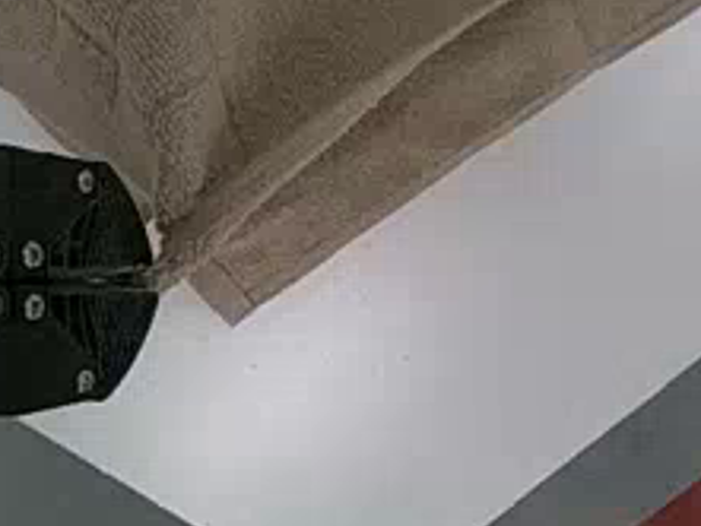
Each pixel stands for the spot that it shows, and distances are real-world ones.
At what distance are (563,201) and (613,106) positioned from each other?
0.05 m

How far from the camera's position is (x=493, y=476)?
44.2 centimetres

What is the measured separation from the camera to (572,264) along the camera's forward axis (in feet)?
1.25

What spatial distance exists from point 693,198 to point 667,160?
3.4cm

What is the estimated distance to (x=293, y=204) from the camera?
12.66 inches

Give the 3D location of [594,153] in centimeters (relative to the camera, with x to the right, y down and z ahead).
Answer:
(12.7, -5.7, 35.2)

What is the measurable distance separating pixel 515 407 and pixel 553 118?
18.0 centimetres

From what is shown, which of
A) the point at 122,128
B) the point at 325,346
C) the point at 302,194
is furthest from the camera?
the point at 325,346

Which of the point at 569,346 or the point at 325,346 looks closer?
the point at 325,346

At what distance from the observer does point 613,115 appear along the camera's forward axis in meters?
0.34

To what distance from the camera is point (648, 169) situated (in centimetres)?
36.6

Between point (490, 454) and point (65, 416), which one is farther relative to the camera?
point (490, 454)

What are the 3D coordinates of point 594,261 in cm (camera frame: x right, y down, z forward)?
(13.9, -0.1, 38.4)

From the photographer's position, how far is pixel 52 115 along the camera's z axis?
27.5 cm

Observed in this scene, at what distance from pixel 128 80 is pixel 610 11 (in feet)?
0.71

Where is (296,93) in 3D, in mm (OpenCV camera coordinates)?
(-21, -68, 277)

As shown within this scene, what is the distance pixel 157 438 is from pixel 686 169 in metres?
0.32

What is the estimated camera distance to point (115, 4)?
0.827ft

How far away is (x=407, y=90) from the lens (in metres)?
0.31

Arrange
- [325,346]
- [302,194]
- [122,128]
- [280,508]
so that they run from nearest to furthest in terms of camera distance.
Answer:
1. [122,128]
2. [302,194]
3. [325,346]
4. [280,508]

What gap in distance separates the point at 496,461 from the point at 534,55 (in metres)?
0.25

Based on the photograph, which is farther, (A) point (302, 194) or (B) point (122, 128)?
(A) point (302, 194)

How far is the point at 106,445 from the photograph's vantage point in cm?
35.6
